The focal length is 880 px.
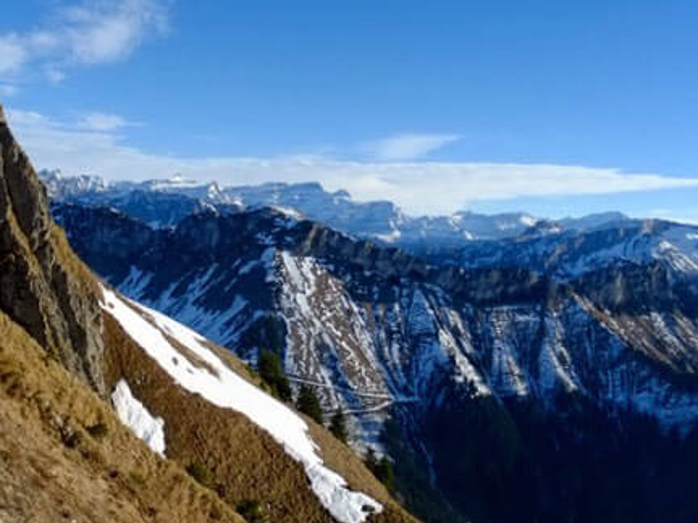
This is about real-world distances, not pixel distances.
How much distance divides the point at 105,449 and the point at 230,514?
800 centimetres

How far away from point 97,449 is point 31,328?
26.9m

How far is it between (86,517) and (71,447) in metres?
7.66

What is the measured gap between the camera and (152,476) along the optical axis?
46.0 m

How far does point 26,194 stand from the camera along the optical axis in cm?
7373

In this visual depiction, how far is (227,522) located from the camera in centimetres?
4805

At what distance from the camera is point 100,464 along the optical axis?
43595mm

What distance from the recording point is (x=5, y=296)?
6905cm

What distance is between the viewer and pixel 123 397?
77503 millimetres

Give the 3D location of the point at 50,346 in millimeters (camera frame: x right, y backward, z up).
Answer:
(-20836, -68012, -6076)

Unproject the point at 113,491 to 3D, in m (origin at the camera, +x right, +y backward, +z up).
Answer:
(-10.10, -41.59, -10.20)

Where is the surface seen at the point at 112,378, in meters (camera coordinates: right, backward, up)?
(-19.40, -79.23, -9.89)

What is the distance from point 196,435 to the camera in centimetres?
7947

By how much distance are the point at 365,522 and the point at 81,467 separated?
4082cm

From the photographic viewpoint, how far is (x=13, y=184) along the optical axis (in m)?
73.2

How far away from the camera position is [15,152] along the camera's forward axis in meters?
73.3
